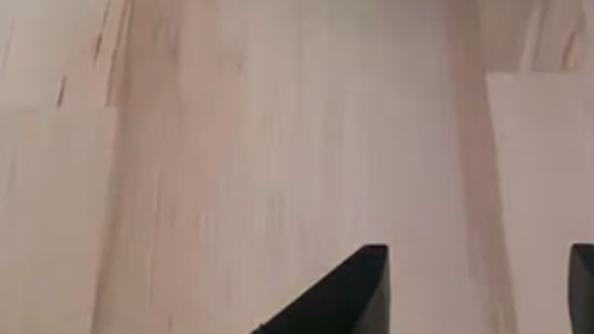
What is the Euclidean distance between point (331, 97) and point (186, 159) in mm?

57 millimetres

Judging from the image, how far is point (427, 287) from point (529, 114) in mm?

80 millimetres

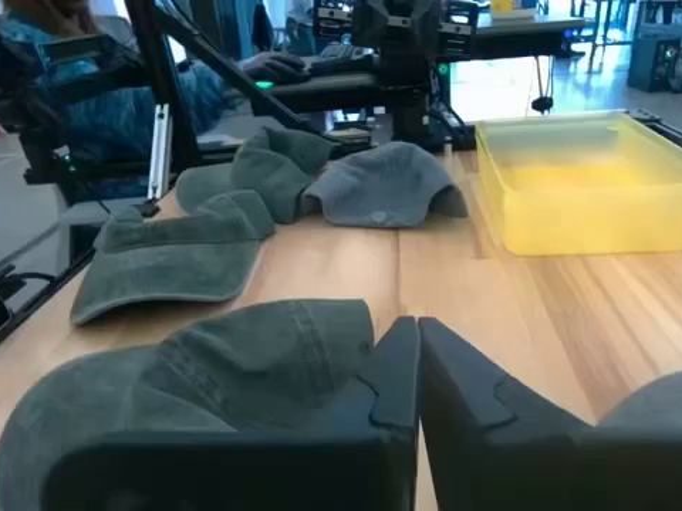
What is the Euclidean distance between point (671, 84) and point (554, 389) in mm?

4433 millimetres

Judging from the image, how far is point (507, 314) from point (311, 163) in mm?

364 millimetres

